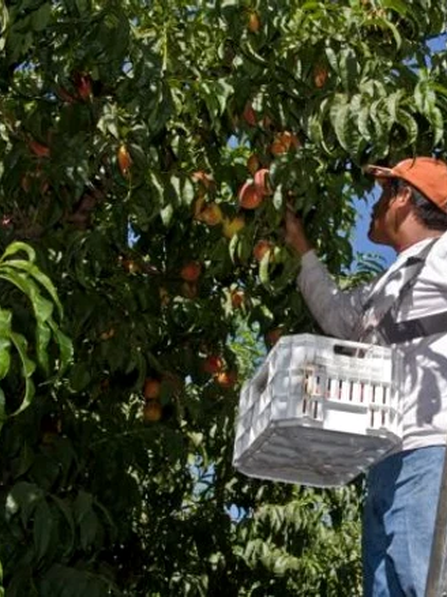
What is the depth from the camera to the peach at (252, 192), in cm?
427.7
